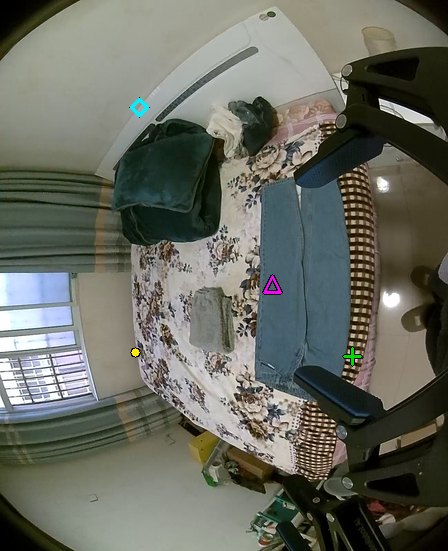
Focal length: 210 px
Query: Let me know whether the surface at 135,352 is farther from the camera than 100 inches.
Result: no
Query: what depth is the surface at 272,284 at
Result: The surface at 272,284 sits about 33.7 inches away.
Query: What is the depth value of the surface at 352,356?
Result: Around 24.7 inches.
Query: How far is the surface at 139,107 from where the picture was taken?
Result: Somewhere near 31.4 inches.
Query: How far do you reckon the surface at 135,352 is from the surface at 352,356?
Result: Close to 83.6 inches.
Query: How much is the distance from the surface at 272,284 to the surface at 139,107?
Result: Somewhere around 46.1 inches.
